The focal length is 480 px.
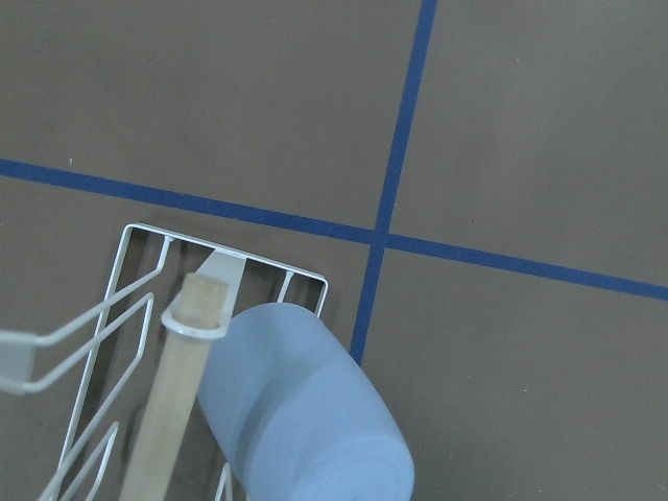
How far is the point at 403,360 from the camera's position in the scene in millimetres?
343

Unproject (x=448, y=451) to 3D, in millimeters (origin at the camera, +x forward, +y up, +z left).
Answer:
(356, -146, -84)

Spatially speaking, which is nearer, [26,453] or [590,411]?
[26,453]

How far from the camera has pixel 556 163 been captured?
337 mm

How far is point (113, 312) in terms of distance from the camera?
31.4 cm

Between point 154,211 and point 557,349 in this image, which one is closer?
point 154,211

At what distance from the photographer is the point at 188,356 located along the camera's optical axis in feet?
0.487

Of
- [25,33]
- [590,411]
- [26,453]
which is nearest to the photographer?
[25,33]

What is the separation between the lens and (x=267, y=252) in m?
0.322

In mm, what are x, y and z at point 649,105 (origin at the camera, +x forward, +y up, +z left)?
(340, 103, -222)

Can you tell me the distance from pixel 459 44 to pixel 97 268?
278 millimetres

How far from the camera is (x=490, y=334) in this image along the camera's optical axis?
34.8cm

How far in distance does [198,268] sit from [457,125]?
197 mm

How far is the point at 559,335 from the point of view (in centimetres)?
35.4

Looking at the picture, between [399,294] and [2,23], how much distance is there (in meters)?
0.299

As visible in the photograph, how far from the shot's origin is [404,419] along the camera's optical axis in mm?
349

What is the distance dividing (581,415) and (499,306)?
4.37 inches

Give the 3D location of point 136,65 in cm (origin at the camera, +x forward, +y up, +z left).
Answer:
(29.9, 11.6, 12.2)

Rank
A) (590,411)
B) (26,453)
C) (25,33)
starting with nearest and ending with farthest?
1. (25,33)
2. (26,453)
3. (590,411)

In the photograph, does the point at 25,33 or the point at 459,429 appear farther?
the point at 459,429

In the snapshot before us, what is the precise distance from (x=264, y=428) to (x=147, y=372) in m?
0.167

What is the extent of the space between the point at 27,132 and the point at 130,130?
61 mm

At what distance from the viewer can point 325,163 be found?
31.9cm
